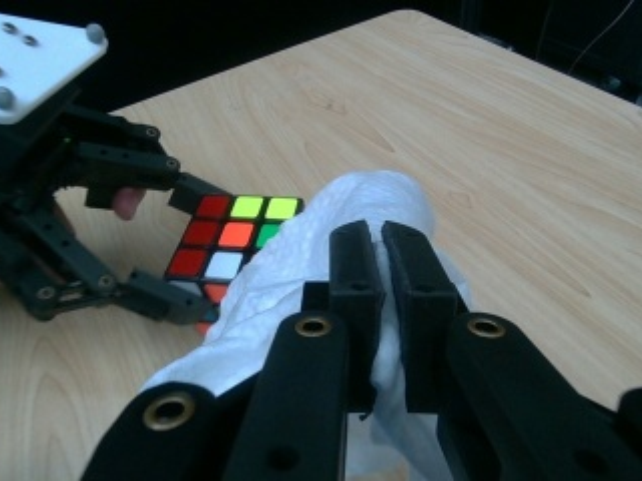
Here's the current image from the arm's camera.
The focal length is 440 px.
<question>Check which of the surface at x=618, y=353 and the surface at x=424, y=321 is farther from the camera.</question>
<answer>surface at x=618, y=353</answer>
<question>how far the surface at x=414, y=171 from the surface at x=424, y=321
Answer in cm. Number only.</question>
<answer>27.0</answer>
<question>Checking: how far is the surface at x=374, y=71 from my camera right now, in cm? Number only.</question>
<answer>44.4</answer>
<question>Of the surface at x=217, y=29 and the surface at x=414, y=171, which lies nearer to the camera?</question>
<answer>surface at x=414, y=171</answer>
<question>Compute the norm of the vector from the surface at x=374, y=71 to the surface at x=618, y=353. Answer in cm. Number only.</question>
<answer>33.8</answer>
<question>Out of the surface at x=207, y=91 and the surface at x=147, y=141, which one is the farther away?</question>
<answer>surface at x=207, y=91</answer>
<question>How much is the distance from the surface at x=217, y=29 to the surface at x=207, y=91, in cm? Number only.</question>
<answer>24.2</answer>
